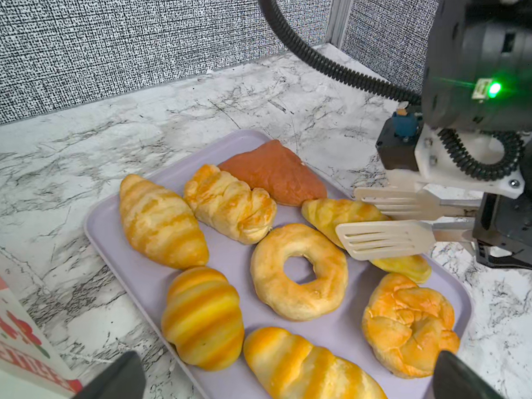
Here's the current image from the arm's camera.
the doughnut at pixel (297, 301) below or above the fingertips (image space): above
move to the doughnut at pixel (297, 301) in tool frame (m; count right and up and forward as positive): 0.014, -0.121, 0.151
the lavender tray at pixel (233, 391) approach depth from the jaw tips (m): 0.097
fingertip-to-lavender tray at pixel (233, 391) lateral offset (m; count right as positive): -0.043
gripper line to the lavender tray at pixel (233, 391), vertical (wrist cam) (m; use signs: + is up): -0.165
